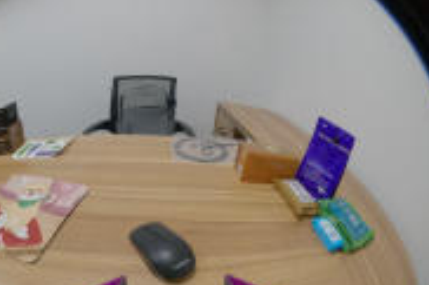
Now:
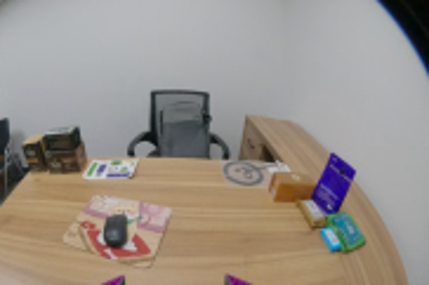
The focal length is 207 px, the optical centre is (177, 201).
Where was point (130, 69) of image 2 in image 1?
[98, 58]
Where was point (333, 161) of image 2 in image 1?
[323, 128]
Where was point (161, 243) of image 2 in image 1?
[59, 231]
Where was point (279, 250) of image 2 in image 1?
[246, 249]
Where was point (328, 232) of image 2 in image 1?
[324, 222]
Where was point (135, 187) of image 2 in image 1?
[59, 164]
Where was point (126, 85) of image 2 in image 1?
[92, 75]
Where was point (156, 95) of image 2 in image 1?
[119, 81]
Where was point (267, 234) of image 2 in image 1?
[227, 224]
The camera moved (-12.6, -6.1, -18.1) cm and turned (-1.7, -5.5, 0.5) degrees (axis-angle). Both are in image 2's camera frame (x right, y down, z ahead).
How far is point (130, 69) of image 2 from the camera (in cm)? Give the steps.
Match in image 1: (98, 58)
Lens distortion: too large to triangulate
Depth ~ 150.2 cm
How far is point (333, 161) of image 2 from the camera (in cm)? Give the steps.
Match in image 1: (323, 128)
Lens distortion: too large to triangulate
Depth ~ 53.0 cm
